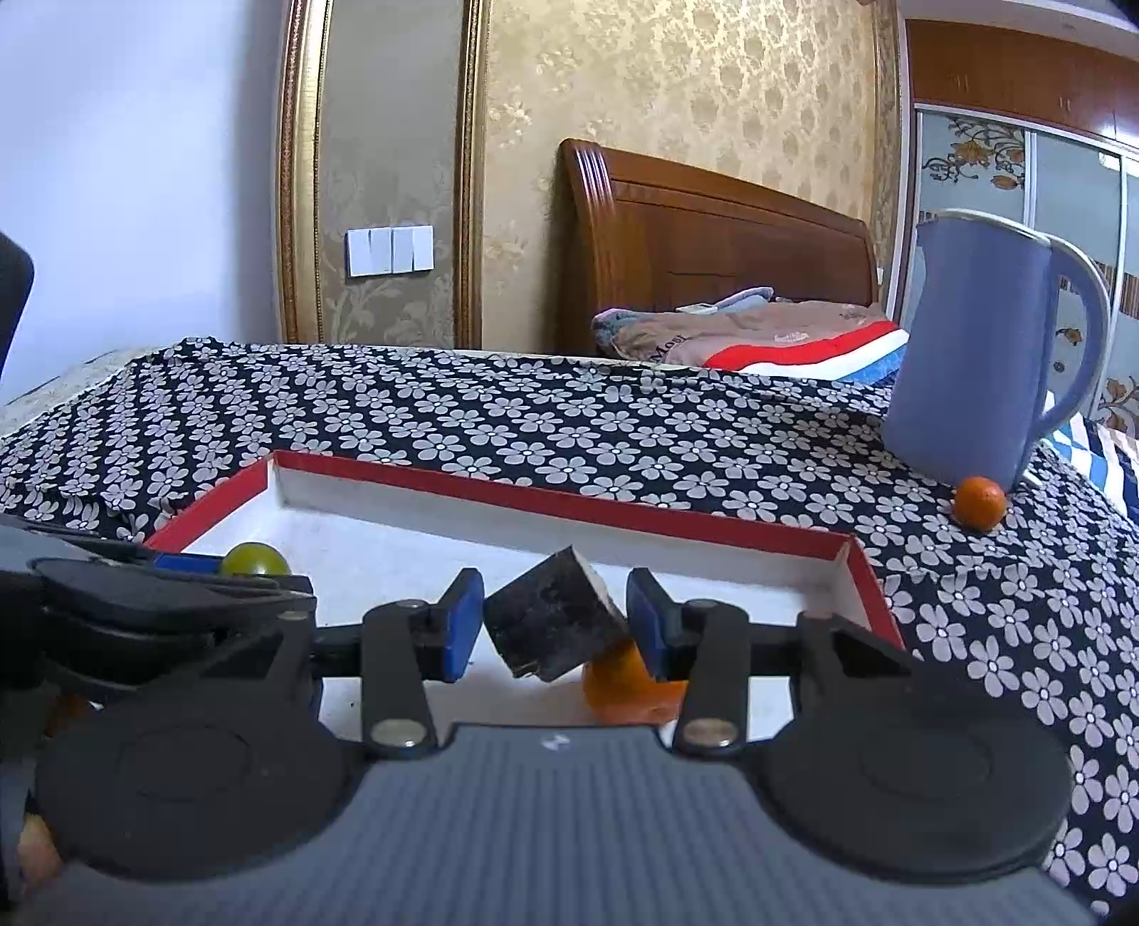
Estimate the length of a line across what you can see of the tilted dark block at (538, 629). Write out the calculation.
True size ~ 3.4 cm
Endpoints: (499, 654), (605, 588)
Size in pixels = sqrt((605 - 499)**2 + (654 - 588)**2) = 125 px
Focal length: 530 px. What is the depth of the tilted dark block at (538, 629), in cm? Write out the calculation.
Distance from the camera = focal length * true size / size in pixels = 530 * 3.4 / 125 = 14.4 cm
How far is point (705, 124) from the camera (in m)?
1.358
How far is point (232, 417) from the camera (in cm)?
41.9
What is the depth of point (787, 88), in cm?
151.8
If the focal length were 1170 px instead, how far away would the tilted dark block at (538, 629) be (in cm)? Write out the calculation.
Distance from the camera = focal length * true size / size in pixels = 1170 * 3.4 / 125 = 31.8 cm
